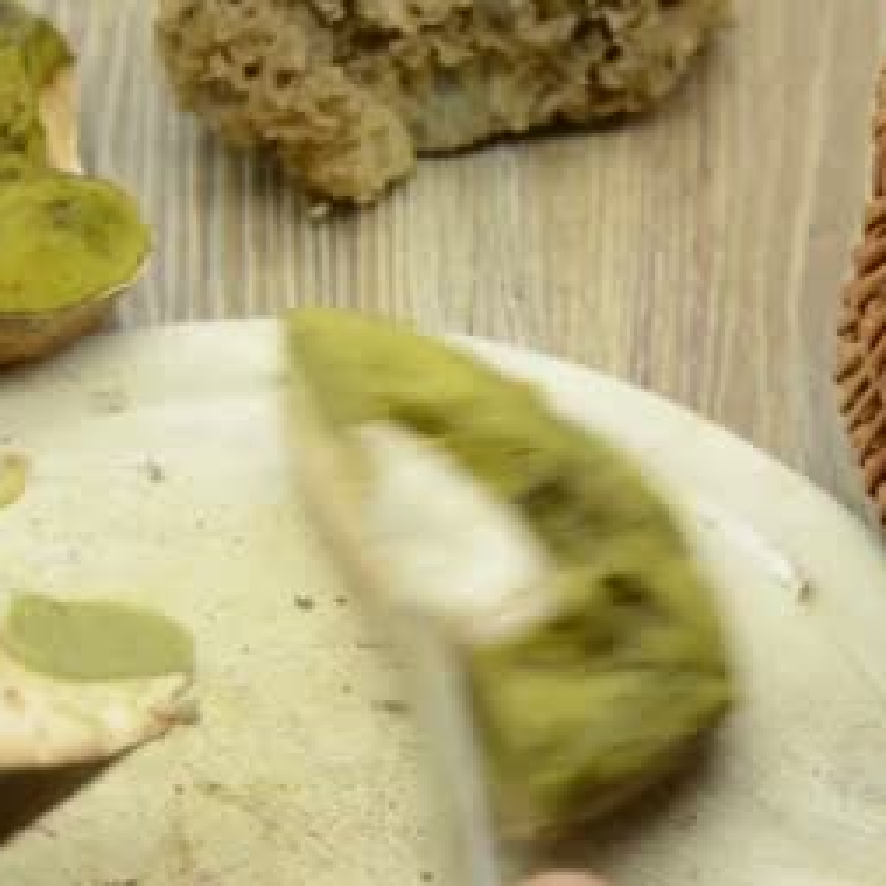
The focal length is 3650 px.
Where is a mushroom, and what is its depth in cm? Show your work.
Pixel: (513, 565)
Edge pixels: (316, 313), (674, 775)
Apparent size = √((674 − 316)² + (775 − 313)²) = 584 px
True size ≈ 10.5 cm
Depth = focal length × true size / apparent size = 3650 × 10.5 / 584 = 65.6 cm
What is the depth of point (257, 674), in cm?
69.8
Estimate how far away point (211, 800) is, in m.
0.683
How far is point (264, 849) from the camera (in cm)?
67.7
